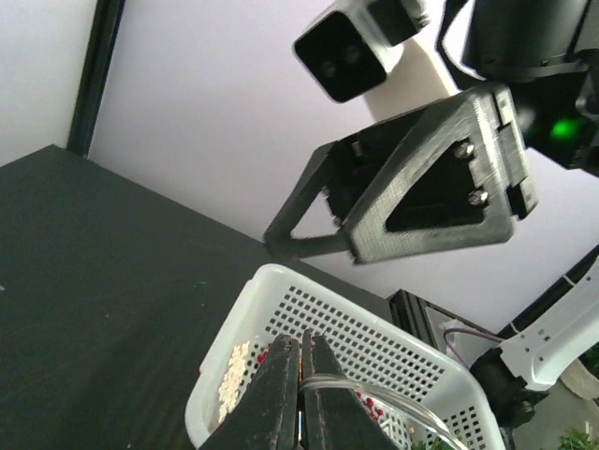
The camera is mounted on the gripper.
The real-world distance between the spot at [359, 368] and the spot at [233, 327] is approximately 231 mm.
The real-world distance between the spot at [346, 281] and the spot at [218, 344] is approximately 522 mm.
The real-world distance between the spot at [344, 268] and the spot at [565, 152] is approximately 600 mm.
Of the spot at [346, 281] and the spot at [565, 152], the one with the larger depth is the spot at [346, 281].
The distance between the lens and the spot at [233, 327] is 371 mm.
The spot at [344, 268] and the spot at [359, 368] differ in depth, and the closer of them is the spot at [359, 368].
